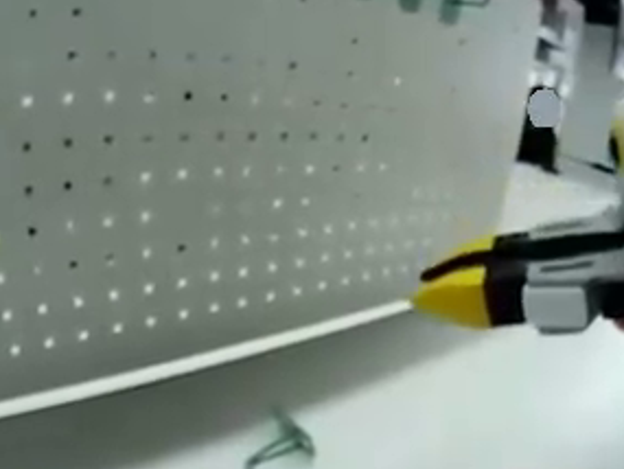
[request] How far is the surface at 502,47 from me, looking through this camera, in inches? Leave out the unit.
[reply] 17.3
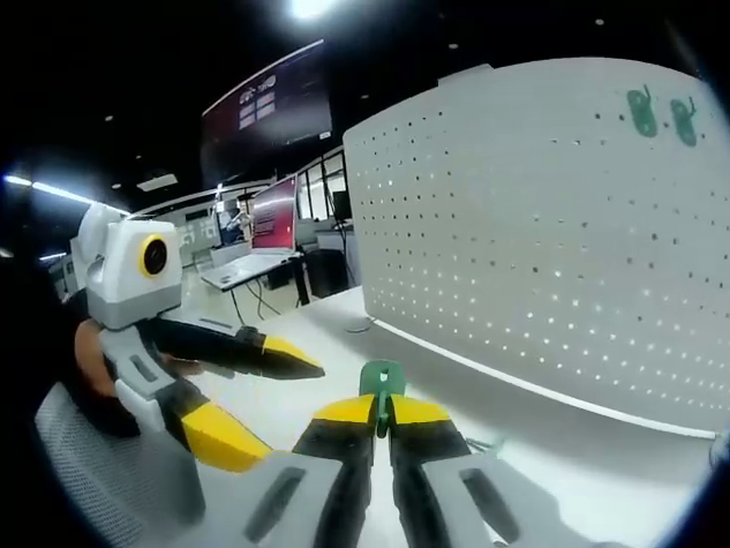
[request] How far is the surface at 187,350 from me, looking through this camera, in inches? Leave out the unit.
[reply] 5.3
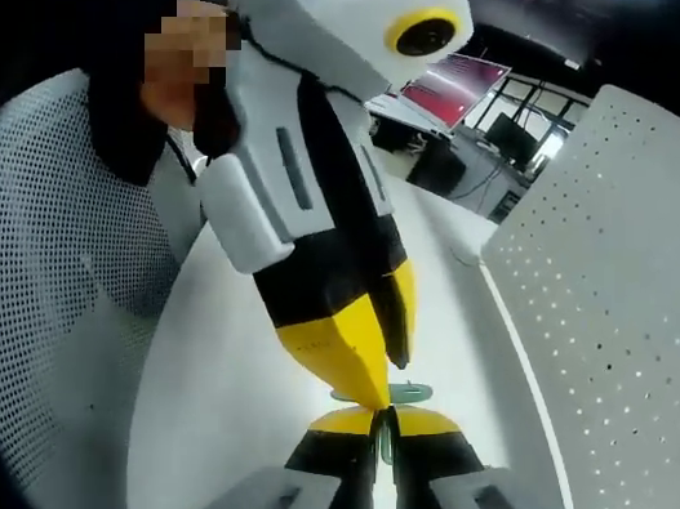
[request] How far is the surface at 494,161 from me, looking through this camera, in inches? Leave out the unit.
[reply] 81.0
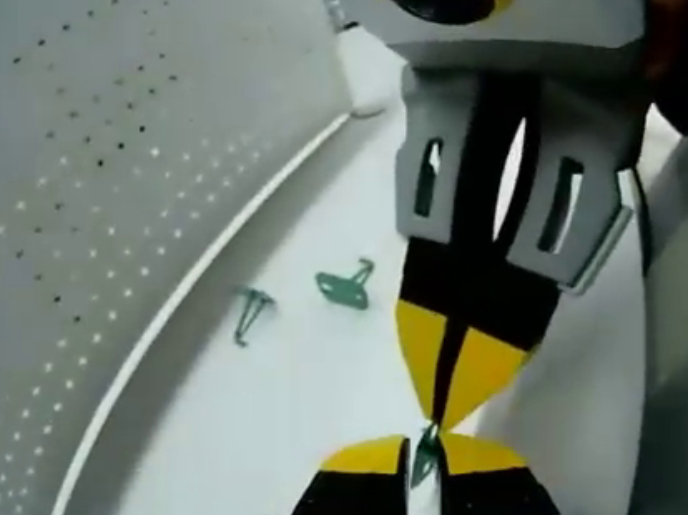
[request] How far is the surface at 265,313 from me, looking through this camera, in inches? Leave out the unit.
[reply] 10.5
